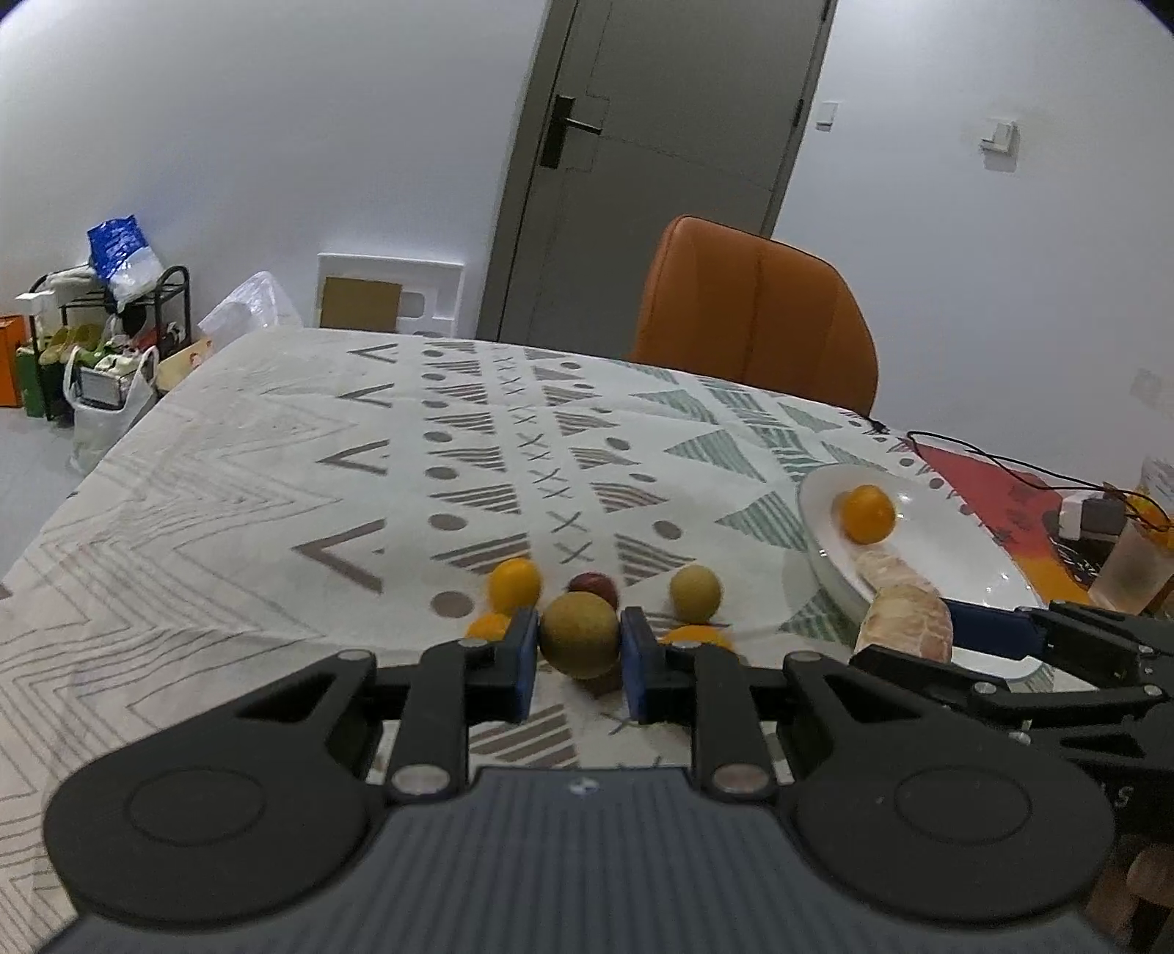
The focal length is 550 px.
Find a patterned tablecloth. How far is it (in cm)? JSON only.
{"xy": [221, 514], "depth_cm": 23.0}
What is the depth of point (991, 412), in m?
0.869
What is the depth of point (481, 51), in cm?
116.4
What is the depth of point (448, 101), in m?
1.241
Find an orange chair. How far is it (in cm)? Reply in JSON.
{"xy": [756, 308], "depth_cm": 81.5}
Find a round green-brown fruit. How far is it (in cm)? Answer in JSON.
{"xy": [580, 635], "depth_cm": 14.2}
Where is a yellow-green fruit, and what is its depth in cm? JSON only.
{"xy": [695, 594], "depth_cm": 25.1}
